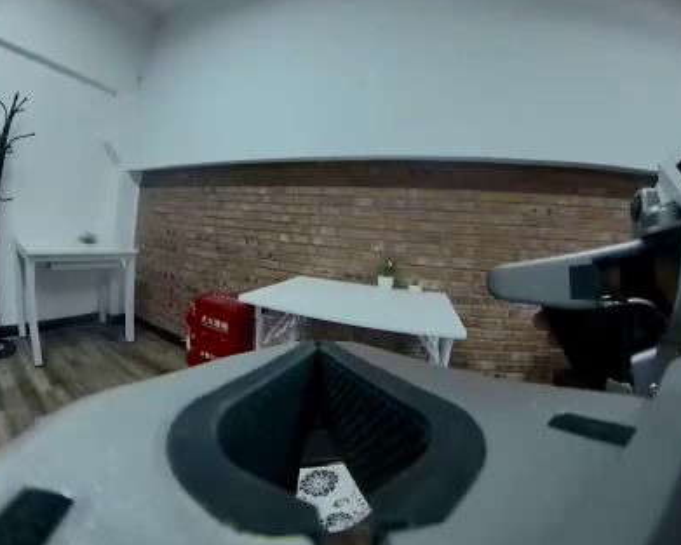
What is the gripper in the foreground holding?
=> Nothing that can be clearly seen; a white patterned surface shows through the gap
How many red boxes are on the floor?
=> One
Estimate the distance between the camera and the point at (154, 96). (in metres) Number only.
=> 1.59
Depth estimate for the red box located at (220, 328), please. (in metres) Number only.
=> 1.53
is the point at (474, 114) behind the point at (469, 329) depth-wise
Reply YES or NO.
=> NO
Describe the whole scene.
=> This is a room with a wooden-looking floor, white upper walls and a brick-patterned lower wall. White tables with small plants stand near the walls, along with a red box and a dark coat stand at the left edge. Grey and black gripper parts fill much of the foreground.
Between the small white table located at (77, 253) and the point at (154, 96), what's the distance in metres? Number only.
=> 1.47
